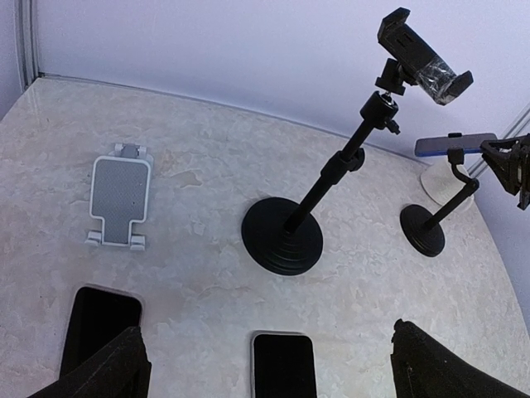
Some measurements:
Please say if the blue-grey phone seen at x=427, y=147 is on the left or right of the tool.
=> right
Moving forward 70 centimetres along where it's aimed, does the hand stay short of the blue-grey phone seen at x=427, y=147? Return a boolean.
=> false
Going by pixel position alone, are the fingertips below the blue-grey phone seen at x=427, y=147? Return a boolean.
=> true
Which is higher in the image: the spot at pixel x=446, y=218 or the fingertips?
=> the spot at pixel x=446, y=218
